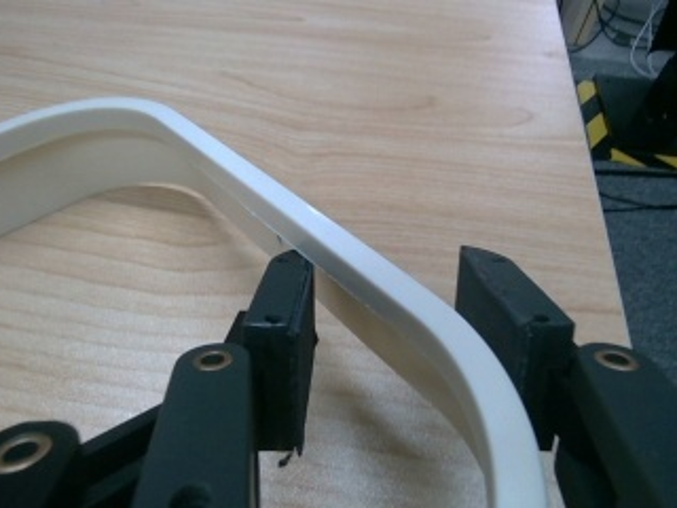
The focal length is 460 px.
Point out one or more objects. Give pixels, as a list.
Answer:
- white handle [221,172]

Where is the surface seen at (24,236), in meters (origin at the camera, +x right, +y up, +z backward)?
(-0.105, 0.006, -0.155)

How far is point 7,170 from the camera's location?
5.20 inches

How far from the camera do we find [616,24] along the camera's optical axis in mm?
1431

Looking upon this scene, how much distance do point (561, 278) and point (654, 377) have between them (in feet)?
0.294

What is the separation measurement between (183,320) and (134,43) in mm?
163

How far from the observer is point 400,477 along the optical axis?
0.366 ft

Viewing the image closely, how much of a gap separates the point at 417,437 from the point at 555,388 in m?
0.055

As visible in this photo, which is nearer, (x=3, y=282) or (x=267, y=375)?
(x=267, y=375)

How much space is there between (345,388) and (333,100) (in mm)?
129

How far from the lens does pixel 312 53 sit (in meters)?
0.223

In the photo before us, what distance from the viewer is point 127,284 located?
14.4 cm

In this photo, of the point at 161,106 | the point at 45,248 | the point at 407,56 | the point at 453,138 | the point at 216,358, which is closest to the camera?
the point at 216,358

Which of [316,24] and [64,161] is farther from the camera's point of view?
[316,24]

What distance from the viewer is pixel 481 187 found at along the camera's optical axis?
0.558ft

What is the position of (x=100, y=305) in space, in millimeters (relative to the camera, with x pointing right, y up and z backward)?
(-72, -16, -140)

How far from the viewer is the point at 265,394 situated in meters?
0.071

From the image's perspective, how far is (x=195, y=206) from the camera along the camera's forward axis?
0.536ft
